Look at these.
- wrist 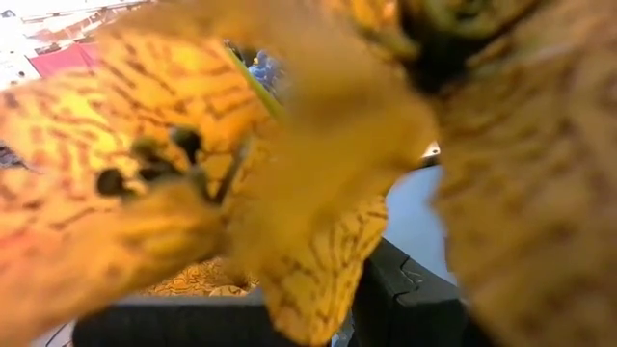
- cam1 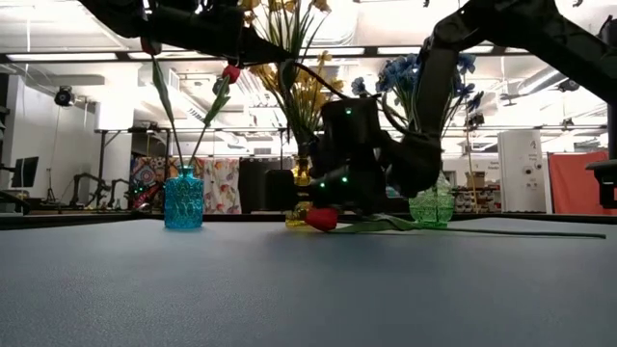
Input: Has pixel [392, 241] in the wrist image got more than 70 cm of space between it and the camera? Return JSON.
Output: {"value": false}
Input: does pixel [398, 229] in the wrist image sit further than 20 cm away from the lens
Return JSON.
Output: {"value": true}
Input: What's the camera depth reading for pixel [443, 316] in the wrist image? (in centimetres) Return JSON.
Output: {"value_cm": 4.0}
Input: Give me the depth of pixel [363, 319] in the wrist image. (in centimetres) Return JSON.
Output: {"value_cm": 7.6}
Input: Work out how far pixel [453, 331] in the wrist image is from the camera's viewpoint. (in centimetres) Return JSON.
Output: {"value_cm": 3.8}
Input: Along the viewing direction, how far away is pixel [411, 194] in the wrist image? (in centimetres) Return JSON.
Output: {"value_cm": 54.7}
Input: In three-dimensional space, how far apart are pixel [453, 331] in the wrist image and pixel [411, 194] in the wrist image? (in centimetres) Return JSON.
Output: {"value_cm": 53.3}
